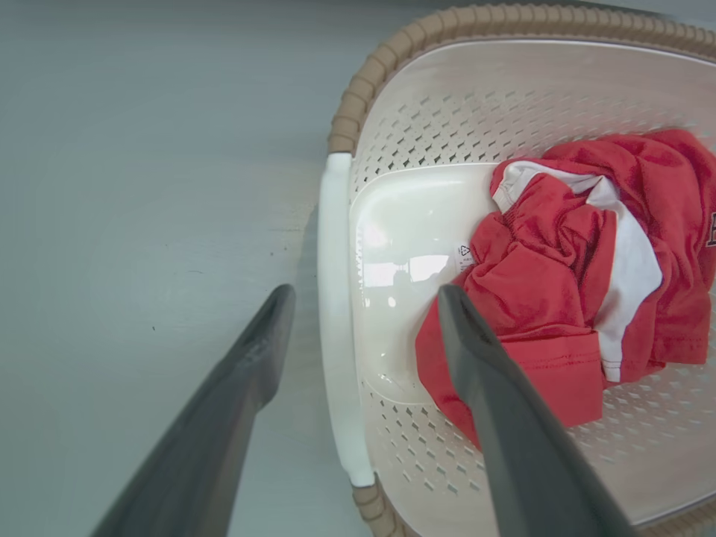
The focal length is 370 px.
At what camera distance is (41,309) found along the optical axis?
24.3cm

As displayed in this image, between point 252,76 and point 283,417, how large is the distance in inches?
10.35

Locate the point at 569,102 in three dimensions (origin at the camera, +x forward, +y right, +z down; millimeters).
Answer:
(224, 132, -103)

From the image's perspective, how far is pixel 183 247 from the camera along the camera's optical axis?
0.27 meters

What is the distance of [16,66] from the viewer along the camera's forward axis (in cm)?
24.4

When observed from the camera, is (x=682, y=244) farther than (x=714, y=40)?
Yes

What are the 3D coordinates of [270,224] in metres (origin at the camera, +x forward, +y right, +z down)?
(0.281, -0.066, -0.034)

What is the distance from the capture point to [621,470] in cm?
21.3

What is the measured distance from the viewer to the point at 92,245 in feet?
0.83

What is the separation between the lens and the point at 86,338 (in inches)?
9.74

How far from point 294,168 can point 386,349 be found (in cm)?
15.6

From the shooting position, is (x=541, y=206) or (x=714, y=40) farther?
(x=541, y=206)

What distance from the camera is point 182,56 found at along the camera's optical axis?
271mm

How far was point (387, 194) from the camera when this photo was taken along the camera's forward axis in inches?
10.45

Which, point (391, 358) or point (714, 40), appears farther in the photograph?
point (391, 358)

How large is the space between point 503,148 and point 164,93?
0.815 ft

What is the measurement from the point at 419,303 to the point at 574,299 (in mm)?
102

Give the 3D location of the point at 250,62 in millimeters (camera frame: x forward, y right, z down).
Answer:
(283, -82, -158)

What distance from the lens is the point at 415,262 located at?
10.66 inches

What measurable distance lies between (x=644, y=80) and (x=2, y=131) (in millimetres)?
406

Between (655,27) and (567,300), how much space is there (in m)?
0.15
